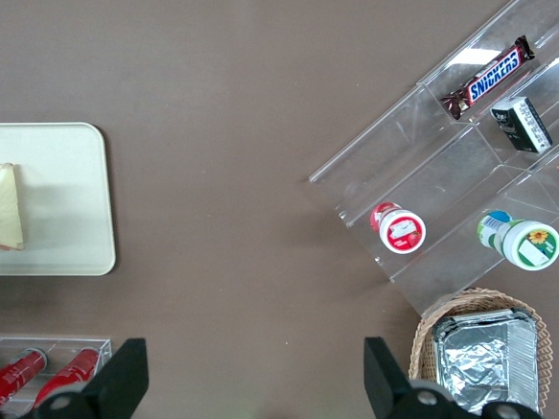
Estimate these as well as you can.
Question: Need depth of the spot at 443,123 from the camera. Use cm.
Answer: 59cm

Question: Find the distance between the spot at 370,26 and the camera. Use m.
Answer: 0.56m

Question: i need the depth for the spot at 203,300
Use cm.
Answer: 67cm

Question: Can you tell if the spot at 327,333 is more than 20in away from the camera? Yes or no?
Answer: Yes

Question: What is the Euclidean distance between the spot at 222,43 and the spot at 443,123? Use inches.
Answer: 14in

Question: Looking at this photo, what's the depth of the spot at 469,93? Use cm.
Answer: 52cm

